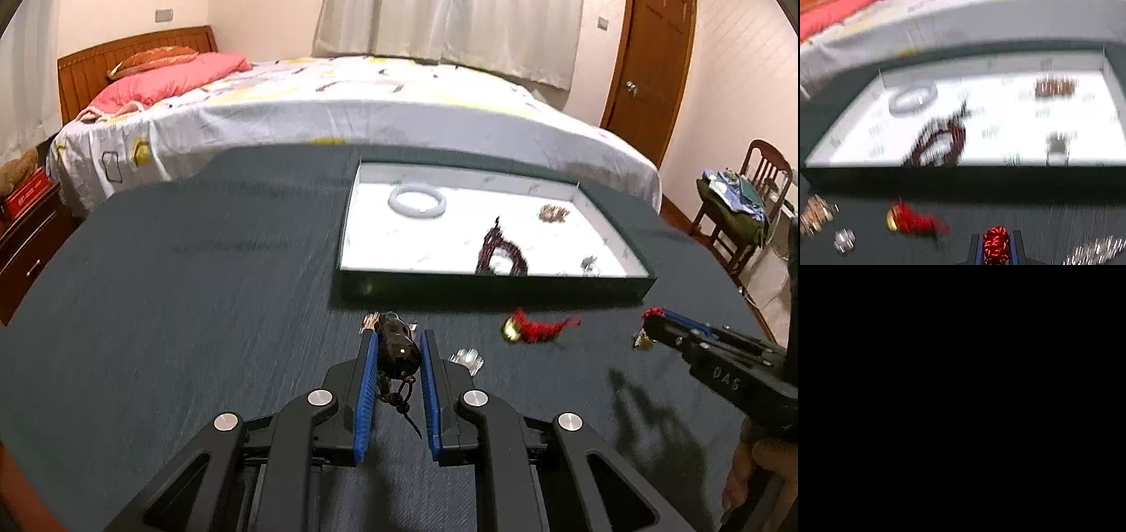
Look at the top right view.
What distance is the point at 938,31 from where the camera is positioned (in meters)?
0.603

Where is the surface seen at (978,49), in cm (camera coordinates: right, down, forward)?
(2.8, -16.5, 52.4)

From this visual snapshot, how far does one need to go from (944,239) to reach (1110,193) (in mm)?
126

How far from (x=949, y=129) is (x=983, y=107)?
0.177 ft

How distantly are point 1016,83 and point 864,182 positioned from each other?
0.709 ft

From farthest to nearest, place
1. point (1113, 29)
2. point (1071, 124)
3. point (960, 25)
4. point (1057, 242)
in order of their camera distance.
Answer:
1. point (960, 25)
2. point (1113, 29)
3. point (1071, 124)
4. point (1057, 242)

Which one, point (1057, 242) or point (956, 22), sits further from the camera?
point (956, 22)

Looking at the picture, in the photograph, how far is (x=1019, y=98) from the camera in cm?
31.1

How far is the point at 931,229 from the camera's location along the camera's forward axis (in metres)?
0.189

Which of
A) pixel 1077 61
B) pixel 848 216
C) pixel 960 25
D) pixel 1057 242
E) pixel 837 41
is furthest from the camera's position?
pixel 837 41

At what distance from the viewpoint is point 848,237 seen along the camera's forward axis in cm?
20.2

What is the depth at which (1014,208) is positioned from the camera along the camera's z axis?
0.193 meters

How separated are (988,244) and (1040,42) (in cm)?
46.1

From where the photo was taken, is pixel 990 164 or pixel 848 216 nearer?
pixel 990 164

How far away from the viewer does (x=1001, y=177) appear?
0.190 m

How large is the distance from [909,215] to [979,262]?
4.65 inches

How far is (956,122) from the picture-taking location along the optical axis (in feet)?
0.951

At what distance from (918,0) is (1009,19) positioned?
507 millimetres

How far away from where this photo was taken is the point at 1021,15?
52.0 centimetres

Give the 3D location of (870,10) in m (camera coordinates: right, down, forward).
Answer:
(-0.451, -0.594, 1.174)

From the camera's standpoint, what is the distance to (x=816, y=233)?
0.726ft

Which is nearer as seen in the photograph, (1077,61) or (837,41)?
(1077,61)

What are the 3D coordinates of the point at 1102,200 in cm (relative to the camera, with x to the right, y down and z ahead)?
(10.1, 4.8, 17.7)
